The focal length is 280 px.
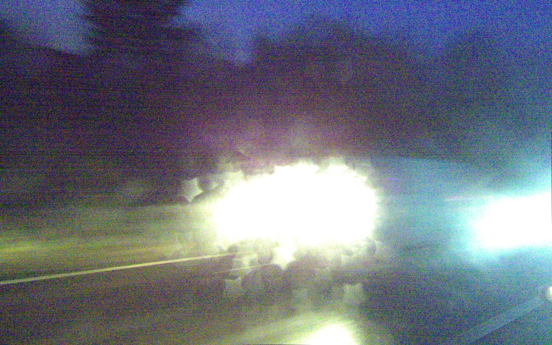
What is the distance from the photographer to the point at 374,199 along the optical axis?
4.54 metres

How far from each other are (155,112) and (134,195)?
441cm

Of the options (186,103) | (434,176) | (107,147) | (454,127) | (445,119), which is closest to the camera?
(434,176)

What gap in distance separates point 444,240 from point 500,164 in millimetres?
24608

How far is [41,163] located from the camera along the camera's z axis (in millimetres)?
8809

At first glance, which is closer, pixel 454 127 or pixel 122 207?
pixel 122 207

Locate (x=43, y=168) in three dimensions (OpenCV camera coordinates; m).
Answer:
(-7.29, -0.19, 8.81)

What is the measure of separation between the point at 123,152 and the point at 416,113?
609 inches

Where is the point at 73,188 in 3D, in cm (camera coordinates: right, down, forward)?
(-607, 41, 839)

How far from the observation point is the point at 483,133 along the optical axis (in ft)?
70.2

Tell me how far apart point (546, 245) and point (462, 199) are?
264cm

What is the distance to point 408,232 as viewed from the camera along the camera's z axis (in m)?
4.89

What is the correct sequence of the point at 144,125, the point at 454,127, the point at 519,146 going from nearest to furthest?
the point at 144,125, the point at 454,127, the point at 519,146

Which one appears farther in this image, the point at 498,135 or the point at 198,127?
the point at 498,135

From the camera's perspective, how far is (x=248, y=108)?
46.1 feet

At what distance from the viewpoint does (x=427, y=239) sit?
5.11 m

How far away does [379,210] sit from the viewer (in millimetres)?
4549

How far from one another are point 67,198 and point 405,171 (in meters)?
8.77

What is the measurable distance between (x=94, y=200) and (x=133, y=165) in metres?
2.40

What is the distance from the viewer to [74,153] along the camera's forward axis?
9585mm

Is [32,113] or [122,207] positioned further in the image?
[32,113]

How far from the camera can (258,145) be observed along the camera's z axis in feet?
43.7

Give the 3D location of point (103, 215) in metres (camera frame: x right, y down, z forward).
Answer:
(-4.57, 1.04, 7.40)
